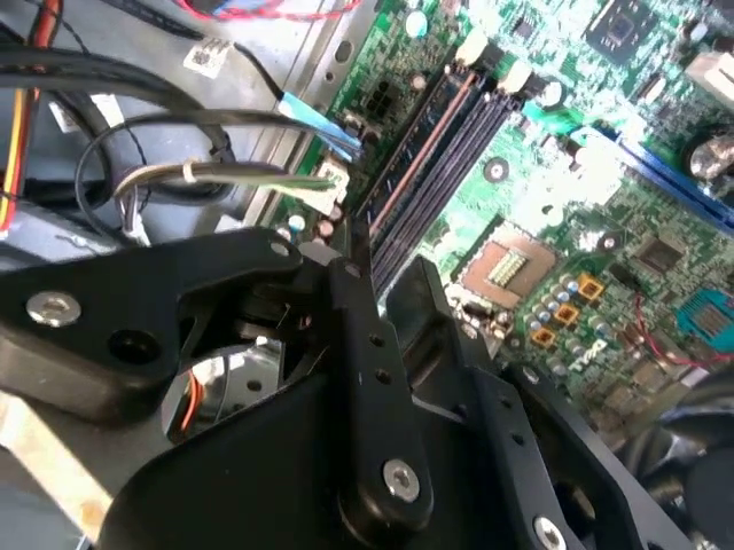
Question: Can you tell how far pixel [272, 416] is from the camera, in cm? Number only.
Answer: 7.2

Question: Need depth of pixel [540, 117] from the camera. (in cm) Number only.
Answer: 19.9

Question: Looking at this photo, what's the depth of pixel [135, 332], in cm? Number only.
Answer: 6.7

